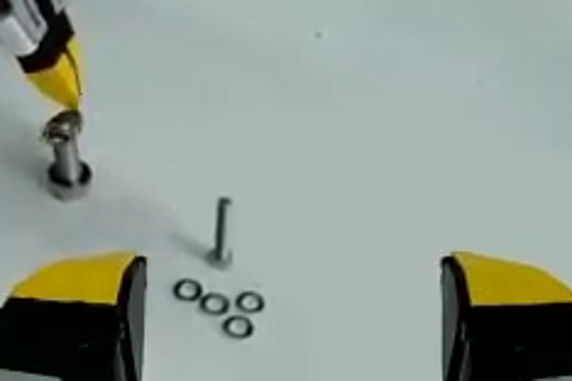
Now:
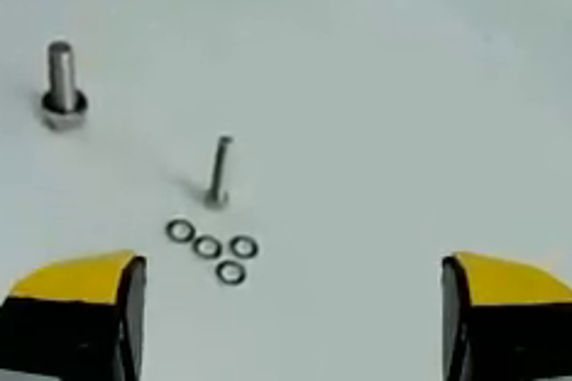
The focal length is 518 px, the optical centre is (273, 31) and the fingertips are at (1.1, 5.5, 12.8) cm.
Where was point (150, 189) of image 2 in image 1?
[156, 250]
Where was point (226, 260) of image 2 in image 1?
[233, 315]
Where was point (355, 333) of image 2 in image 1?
[360, 375]
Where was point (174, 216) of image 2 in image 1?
[181, 276]
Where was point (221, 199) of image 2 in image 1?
[225, 257]
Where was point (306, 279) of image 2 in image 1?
[312, 330]
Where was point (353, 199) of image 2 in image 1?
[354, 248]
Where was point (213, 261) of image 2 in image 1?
[220, 317]
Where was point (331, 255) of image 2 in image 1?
[334, 303]
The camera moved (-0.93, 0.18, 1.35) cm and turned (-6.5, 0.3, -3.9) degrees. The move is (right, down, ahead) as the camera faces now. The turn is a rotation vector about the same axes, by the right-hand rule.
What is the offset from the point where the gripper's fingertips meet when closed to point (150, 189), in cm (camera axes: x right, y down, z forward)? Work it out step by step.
Same point in image 1: (156, 250)
Lens distortion: too large to triangulate
Depth ≈ 33.8 cm
Right of the camera ≈ -8.5 cm
Down from the camera ≈ 10.9 cm
From the fingertips = (right, down, depth) − fingertips = (-8.5, 10.9, 33.8) − (1.1, 5.5, 12.8) = (-9.6, 5.4, 21.0) cm
Is that point where the fingertips would close? no
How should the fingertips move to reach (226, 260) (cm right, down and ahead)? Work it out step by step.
Same point in image 1: (233, 315)
Lens distortion: too large to triangulate
Depth ≈ 30.1 cm
Right of the camera ≈ -3.0 cm
Down from the camera ≈ 14.4 cm
From the fingertips = (right, down, depth) − fingertips = (-3.0, 14.4, 30.1) − (1.1, 5.5, 12.8) = (-4.1, 8.9, 17.3) cm
Is that point where the fingertips would close? no
